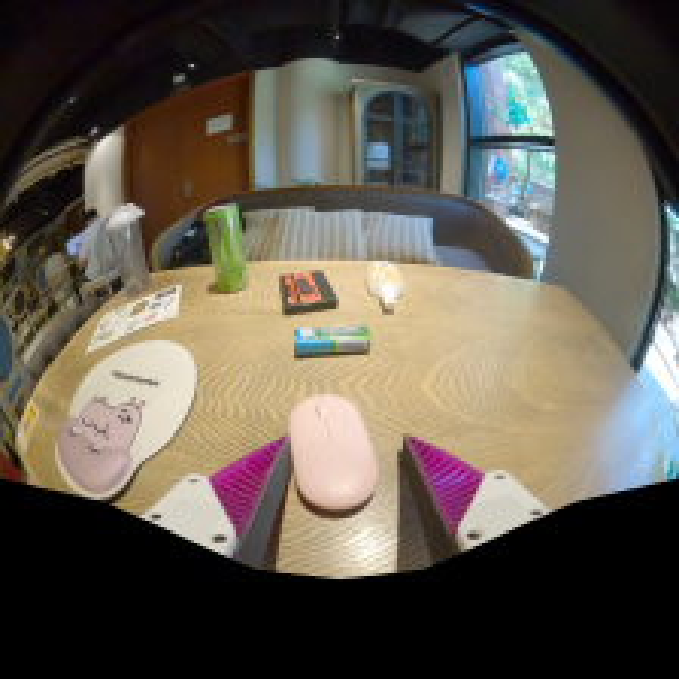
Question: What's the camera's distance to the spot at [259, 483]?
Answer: The spot at [259, 483] sits 10.1cm from the camera.

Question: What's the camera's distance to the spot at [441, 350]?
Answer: The spot at [441, 350] sits 30.0cm from the camera.

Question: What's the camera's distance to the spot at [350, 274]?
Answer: The spot at [350, 274] sits 48.5cm from the camera.

